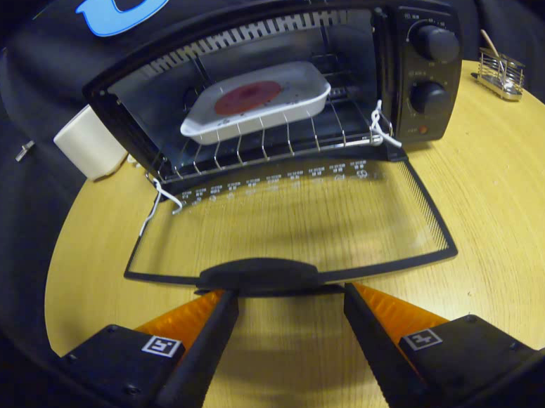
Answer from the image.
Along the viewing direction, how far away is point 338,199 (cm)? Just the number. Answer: 20.9
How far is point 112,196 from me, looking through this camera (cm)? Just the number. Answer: 35.9
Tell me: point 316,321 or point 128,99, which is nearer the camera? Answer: point 316,321
